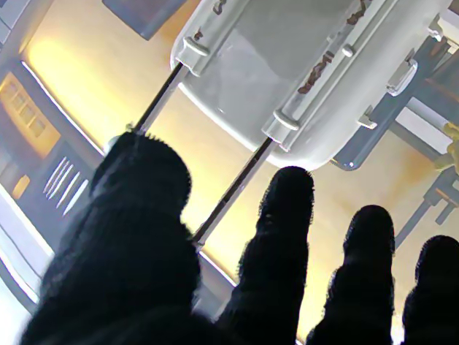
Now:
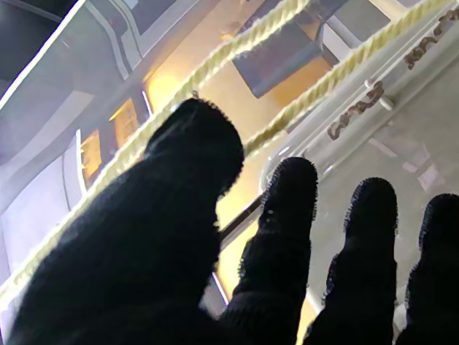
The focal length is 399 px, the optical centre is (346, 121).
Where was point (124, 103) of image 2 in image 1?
[4, 78]
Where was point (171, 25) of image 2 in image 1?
out of view
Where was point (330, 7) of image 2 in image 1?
out of view
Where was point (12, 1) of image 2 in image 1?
out of view
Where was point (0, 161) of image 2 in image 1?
out of view
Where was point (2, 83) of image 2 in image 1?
out of view
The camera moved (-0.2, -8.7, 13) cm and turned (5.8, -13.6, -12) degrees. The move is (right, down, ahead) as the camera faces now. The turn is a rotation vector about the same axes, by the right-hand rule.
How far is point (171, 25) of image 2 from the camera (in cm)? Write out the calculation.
Same point in image 1: out of view, so can't triangulate
Depth by eye ≈ 88.0 cm
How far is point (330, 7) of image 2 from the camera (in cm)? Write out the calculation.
Same point in image 1: out of view, so can't triangulate
Depth by eye ≈ 71.1 cm
